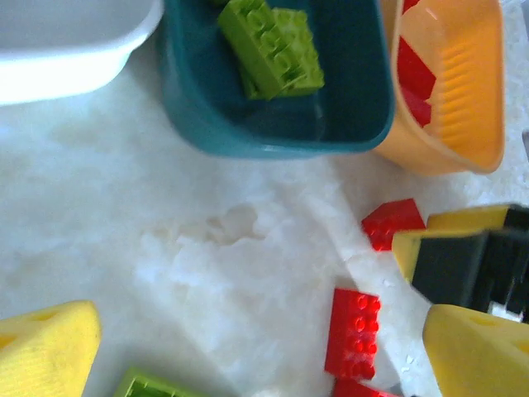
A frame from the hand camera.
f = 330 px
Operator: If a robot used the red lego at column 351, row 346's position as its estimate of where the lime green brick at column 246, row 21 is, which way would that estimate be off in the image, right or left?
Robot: right
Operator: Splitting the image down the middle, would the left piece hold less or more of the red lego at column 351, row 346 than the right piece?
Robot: less
